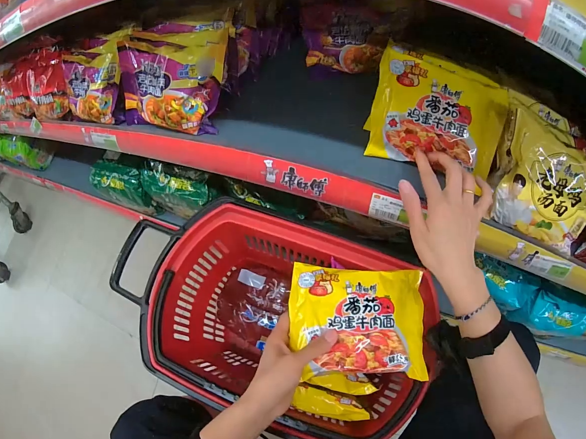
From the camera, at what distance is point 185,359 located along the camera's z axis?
1.546 feet

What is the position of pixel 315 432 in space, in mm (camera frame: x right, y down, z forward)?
(34, 304, 365)

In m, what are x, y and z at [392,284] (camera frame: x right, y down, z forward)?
(0.126, 0.080, 0.369)

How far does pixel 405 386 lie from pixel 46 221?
1.07 m

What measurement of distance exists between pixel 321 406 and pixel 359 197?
0.33 metres

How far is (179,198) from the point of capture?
1.963 feet

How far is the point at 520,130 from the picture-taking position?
11.02 inches

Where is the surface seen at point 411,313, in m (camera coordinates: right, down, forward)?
(0.151, 0.116, 0.357)

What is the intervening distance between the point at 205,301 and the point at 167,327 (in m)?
0.14

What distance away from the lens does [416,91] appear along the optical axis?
334mm

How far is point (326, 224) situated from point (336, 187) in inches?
8.02

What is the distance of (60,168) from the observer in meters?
0.83

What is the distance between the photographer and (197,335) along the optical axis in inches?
22.60

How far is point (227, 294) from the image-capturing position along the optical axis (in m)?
0.64

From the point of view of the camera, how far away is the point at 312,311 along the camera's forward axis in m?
0.35

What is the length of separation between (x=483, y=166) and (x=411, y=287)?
191 millimetres

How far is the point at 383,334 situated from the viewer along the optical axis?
32.9 centimetres
